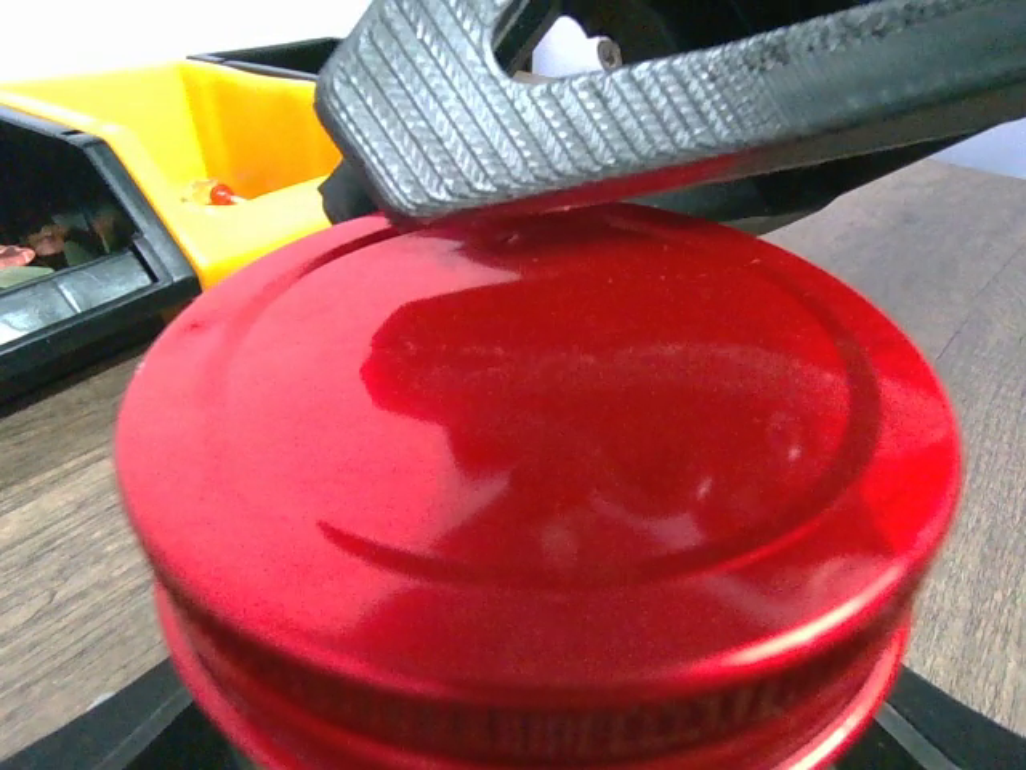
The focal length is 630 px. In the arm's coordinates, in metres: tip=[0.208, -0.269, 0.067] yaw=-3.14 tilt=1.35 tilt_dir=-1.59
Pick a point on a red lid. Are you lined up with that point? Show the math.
Red lid: at (568, 469)
Spot straight below the gripper: (523, 619)
Error right in the picture ≈ 0.000 m
Error up in the picture ≈ -0.022 m, after correcting for the viewing angle (in raw pixels, the point is above the landing spot)
Picture right, in the arm's axes = (cos(yaw), sin(yaw)) = (cos(-3.14), sin(-3.14)) = (-1.000, -0.002)
Picture up, in the arm's axes = (-sin(yaw), cos(yaw)) = (0.002, -1.000)
Move = error right · picture right + error up · picture up = 0.000 · (-1.000, -0.002) + (-0.022) · (0.002, -1.000) = (0.000, 0.022) m
Target = tip + move = (0.208, -0.269) + (0.000, 0.022) = (0.208, -0.247) m
Distance to move = √(0.000² + 0.022²) = 0.022 m
Lined up (within 0.02 m)? 0.022 ≥ 0.02, so no
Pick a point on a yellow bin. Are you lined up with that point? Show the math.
Yellow bin: at (183, 124)
Spot straight below the gripper: (523, 619)
Error right in the picture ≈ -0.208 m
Error up in the picture ≈ 0.357 m
Picture right, in the arm's axes = (cos(yaw), sin(yaw)) = (cos(-3.14), sin(-3.14)) = (-1.000, -0.002)
Picture up, in the arm's axes = (-sin(yaw), cos(yaw)) = (0.002, -1.000)
Move = error right · picture right + error up · picture up = -0.208 · (-1.000, -0.002) + 0.357 · (0.002, -1.000) = (0.209, -0.357) m
Target = tip + move = (0.208, -0.269) + (0.209, -0.357) = (0.417, -0.626) m
Distance to move = √(0.209² + (-0.357)²) = 0.414 m
Lined up (within 0.02 m)? 0.414 ≥ 0.02, so no
